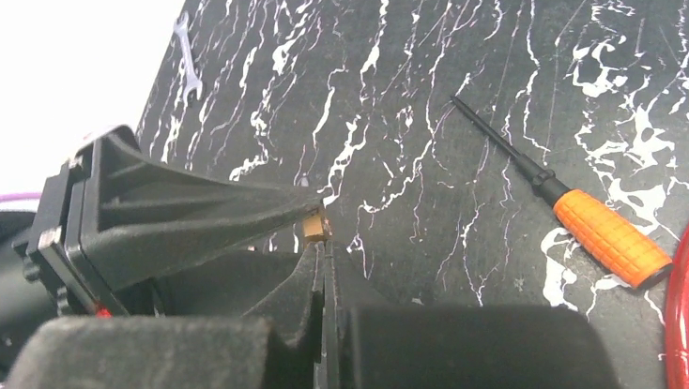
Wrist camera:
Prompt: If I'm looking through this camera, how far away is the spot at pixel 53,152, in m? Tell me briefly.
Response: The range from the camera to the spot at pixel 53,152 is 0.562 meters.

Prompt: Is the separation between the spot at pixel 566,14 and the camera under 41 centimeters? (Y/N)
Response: Y

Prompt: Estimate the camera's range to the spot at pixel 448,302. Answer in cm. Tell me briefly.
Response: The spot at pixel 448,302 sits 29.4 centimeters from the camera.

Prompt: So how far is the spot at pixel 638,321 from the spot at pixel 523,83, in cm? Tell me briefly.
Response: From the spot at pixel 638,321 to the spot at pixel 523,83 it is 17.3 centimeters.

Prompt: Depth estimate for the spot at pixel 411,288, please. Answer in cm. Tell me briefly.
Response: Relative to the camera, the spot at pixel 411,288 sits at a depth of 30.4 centimeters.

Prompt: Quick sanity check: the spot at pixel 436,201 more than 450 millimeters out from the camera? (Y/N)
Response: N

